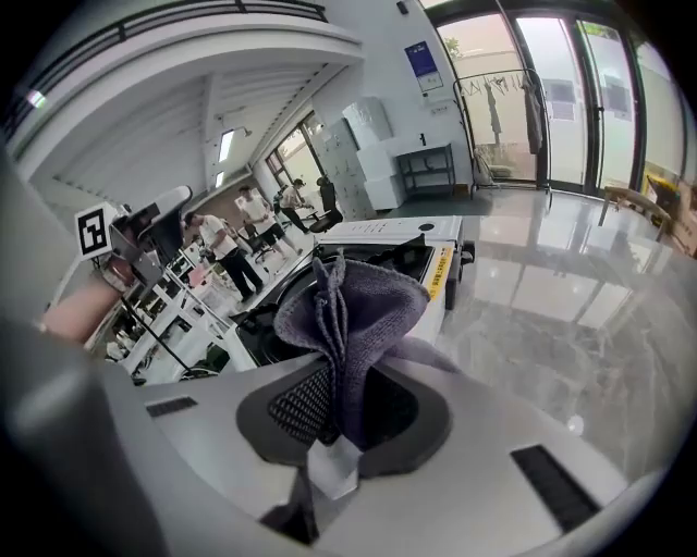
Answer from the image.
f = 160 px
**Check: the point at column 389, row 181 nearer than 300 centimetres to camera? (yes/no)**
Yes

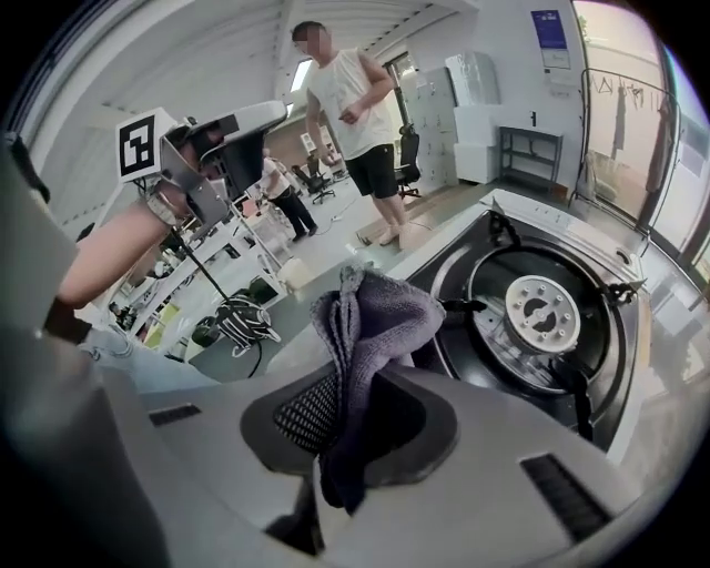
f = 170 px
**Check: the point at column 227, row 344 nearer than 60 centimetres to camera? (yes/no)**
No

